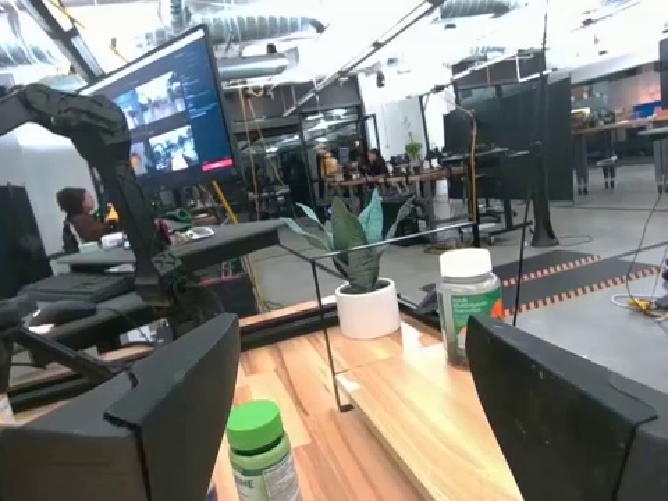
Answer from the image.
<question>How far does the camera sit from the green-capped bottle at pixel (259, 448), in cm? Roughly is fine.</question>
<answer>About 33 cm</answer>
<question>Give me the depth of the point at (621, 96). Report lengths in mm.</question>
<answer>About 4434 mm</answer>
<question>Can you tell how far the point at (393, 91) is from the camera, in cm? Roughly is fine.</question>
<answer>About 513 cm</answer>
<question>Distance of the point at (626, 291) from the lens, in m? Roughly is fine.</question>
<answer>About 2.85 m</answer>
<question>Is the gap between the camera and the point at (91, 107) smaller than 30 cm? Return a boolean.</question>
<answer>False</answer>
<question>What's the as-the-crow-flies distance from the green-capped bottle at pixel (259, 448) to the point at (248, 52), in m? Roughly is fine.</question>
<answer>About 5.19 m</answer>
